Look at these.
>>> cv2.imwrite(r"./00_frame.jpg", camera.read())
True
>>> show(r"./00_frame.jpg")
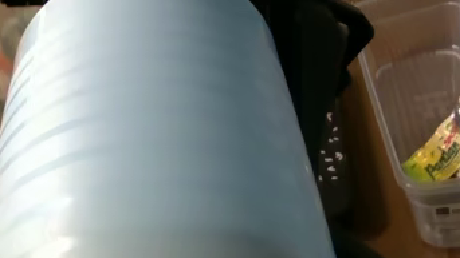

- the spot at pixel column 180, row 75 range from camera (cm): 8.3
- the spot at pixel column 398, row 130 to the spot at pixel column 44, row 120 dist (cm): 51.9
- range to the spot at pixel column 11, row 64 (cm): 99.8
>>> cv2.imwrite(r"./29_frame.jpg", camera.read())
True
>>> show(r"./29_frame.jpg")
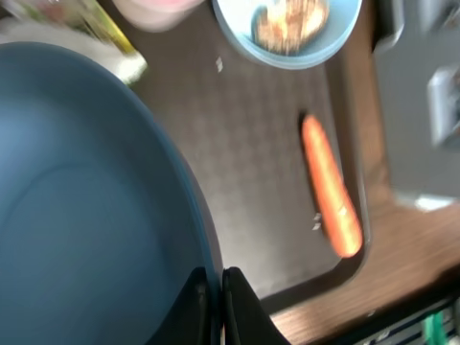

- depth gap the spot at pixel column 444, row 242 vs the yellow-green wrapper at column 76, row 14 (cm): 15.0
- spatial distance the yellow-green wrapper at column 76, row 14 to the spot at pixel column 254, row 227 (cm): 22.8
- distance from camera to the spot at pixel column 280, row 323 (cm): 32.2
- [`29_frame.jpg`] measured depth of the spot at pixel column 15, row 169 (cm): 15.3
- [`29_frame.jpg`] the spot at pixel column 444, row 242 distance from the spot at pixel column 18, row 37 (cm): 46.9
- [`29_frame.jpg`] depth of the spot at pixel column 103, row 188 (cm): 14.2
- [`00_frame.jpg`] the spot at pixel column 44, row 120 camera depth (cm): 7.9
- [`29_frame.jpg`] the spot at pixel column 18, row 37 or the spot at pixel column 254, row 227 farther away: spot at pixel column 254, row 227
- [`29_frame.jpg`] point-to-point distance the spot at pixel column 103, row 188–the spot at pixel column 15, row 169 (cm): 5.3
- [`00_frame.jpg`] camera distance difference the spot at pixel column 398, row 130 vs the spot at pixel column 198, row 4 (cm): 45.0
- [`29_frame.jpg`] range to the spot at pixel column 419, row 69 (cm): 26.7
